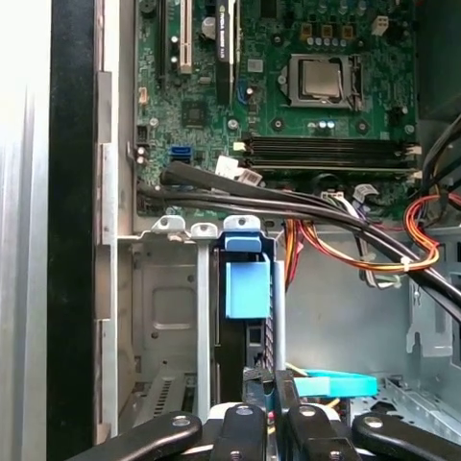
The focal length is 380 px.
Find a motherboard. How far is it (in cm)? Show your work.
Location: (296, 88)
Endpoints: (137, 105), (415, 105)
Span in the image = 415 − 137 = 278 px
True span ≈ 24.3 cm
Distance = focal length × true span / span in the image = 380 × 24.3 / 278 = 33.2 cm
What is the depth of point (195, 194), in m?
0.252
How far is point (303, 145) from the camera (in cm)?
31.9
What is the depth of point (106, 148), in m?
0.163
